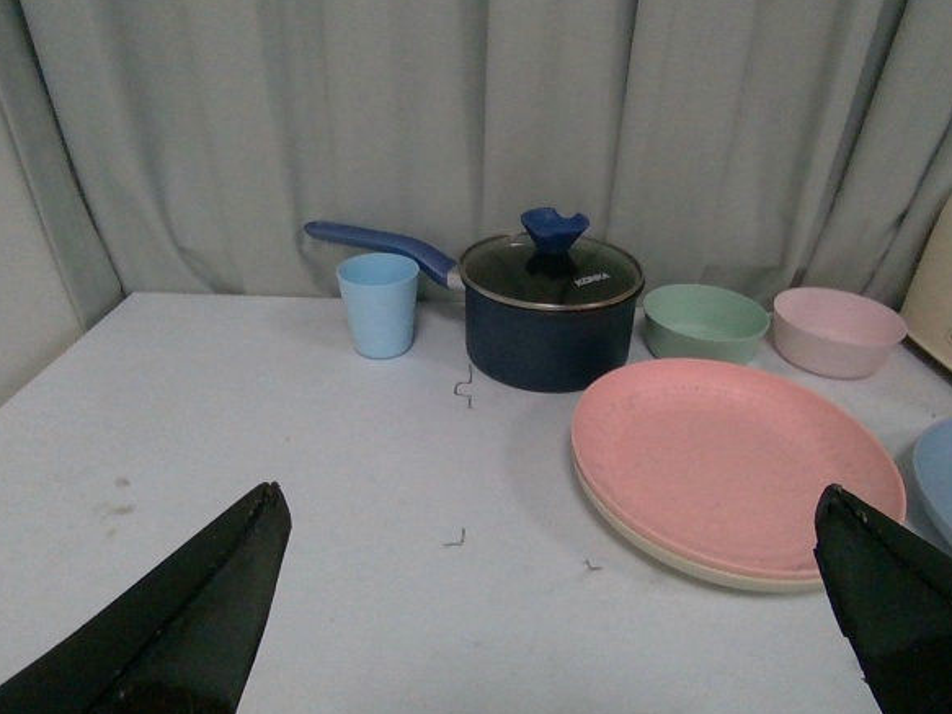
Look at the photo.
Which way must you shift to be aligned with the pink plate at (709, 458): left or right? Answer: right
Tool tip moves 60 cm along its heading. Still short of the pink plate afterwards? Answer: No
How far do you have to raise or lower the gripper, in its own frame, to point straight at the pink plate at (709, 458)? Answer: Down: 24.8 cm
